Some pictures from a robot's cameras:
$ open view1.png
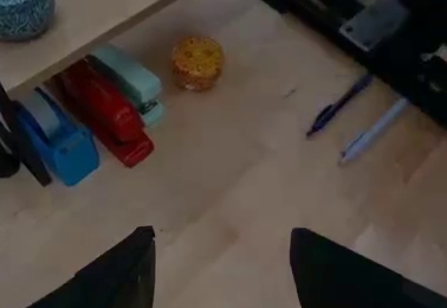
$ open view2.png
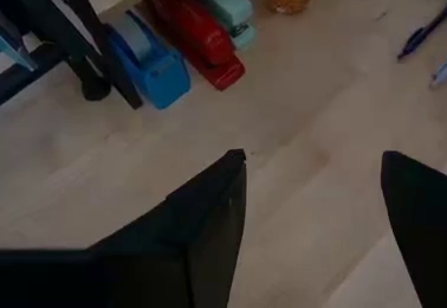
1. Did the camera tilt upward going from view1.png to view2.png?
No.
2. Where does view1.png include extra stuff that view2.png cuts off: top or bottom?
Top.
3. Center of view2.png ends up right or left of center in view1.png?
Left.
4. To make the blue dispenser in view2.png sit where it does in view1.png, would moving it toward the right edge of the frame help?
No.
